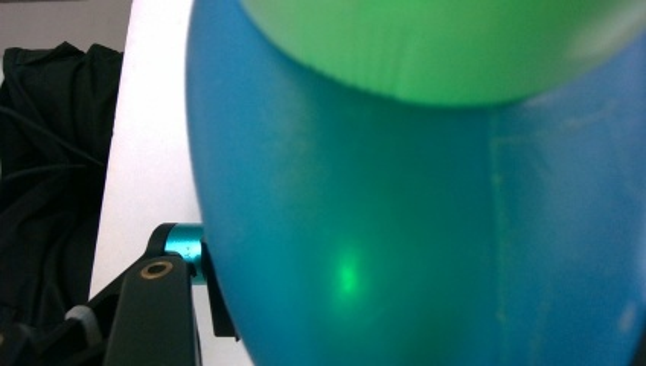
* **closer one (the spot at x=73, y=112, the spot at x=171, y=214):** The spot at x=171, y=214
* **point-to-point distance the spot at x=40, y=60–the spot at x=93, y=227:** 19.9 centimetres
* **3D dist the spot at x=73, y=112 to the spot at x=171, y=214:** 24.9 centimetres
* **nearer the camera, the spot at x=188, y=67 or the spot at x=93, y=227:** The spot at x=188, y=67
